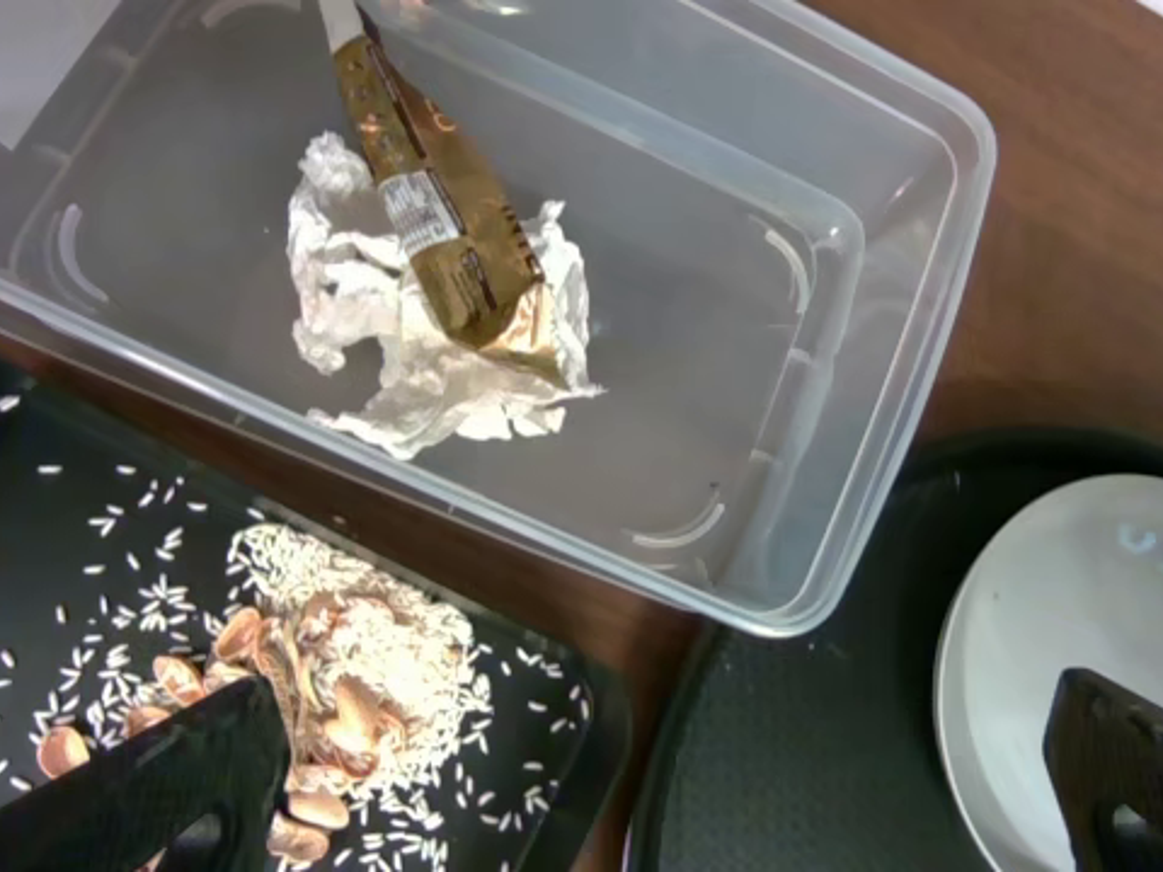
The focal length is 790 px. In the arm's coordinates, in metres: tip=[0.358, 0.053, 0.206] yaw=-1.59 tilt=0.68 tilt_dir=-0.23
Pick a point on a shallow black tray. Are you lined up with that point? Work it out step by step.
Shallow black tray: pixel (798, 778)
Spot straight below the gripper: (574, 638)
Error right in the image ≈ 0.089 m
Error up in the image ≈ -0.054 m
Image right, in the arm's axes = (cos(yaw), sin(yaw)) = (cos(-1.59), sin(-1.59)) = (-0.019, -1.000)
Image up, in the arm's axes = (-sin(yaw), cos(yaw)) = (1.000, -0.019)
Move = error right · image right + error up · image up = 0.089 · (-0.019, -1.000) + (-0.054) · (1.000, -0.019) = (-0.056, -0.088) m
New position = tip + move = (0.358, 0.053) + (-0.056, -0.088) = (0.302, -0.035) m
Length of the move = √((-0.056)² + (-0.088)²) = 0.104 m
Lined up (within 0.02 m)? 0.104 ≥ 0.02, so no
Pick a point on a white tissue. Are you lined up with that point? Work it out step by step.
White tissue: pixel (447, 396)
Spot straight below the gripper: (574, 638)
Error right in the image ≈ -0.048 m
Error up in the image ≈ 0.080 m
Image right, in the arm's axes = (cos(yaw), sin(yaw)) = (cos(-1.59), sin(-1.59)) = (-0.019, -1.000)
Image up, in the arm's axes = (-sin(yaw), cos(yaw)) = (1.000, -0.019)
Move = error right · image right + error up · image up = -0.048 · (-0.019, -1.000) + 0.080 · (1.000, -0.019) = (0.081, 0.046) m
New position = tip + move = (0.358, 0.053) + (0.081, 0.046) = (0.439, 0.099) m
Length of the move = √(0.081² + 0.046²) = 0.093 m
Lined up (within 0.02 m)? 0.093 ≥ 0.02, so no
